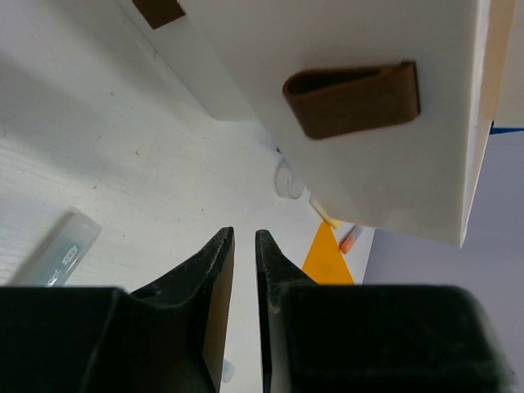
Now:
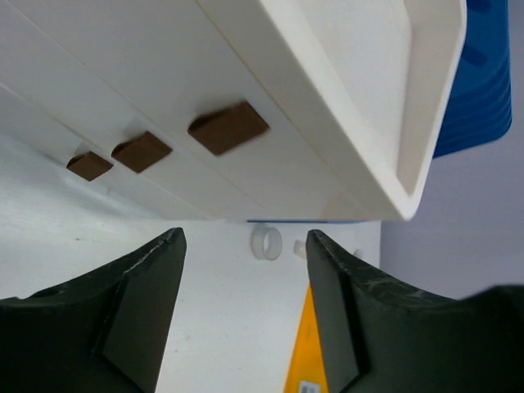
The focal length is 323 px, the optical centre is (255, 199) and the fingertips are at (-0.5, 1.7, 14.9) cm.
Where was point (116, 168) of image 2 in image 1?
[186, 19]
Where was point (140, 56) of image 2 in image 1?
out of view
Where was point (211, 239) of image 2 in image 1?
[241, 155]
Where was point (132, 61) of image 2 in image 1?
out of view
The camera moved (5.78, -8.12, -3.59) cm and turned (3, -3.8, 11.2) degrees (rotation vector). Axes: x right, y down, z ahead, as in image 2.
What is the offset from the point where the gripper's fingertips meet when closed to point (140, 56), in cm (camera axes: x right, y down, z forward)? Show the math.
Same point in image 1: out of view, so can't triangulate
Depth ≈ 13.4 cm
Right of the camera = (x - centre x) × depth / focal length = (140 - 255) × 13.4 / 323 = -4.8 cm
Down from the camera = (y - centre y) × depth / focal length = (56 - 199) × 13.4 / 323 = -5.9 cm
From the fingertips = (right, down, depth) - fingertips = (-4.8, -5.9, 13.4) - (-0.5, 1.7, 14.9) = (-4.3, -7.6, -1.5) cm
Between the fingers? no
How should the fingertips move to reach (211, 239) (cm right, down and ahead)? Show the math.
Same point in image 1: (241, 155)
Lens distortion: small
With the camera's turn undone = (241, 155) rotated by (-3, 3.8, -11.2) degrees = (256, 174)
Parallax in y = 174 - 239 = -65 px
Pixels from centre = 174 - 199 = -25 px
Depth = (focal length × move down - pixels from centre × move ahead) / parallax = (323 × (-8.12) - (-25) × (-3.59)) / (-65) = (-2622.76 - 89.75) / (-65) = -2712.51 / (-65) = 41.7 cm
Right of the camera = (x - centre x) × depth / focal length = (211 - 255) × 41.7 / 323 = -5.7 cm
Down from the camera = (y - centre y) × depth / focal length = (239 - 199) × 41.7 / 323 = 5.2 cm
From the fingertips = (right, down, depth) - fingertips = (-5.7, 5.2, 41.7) - (-0.5, 1.7, 14.9) = (-5.2, 3.5, 26.8) cm
Between the fingers? no
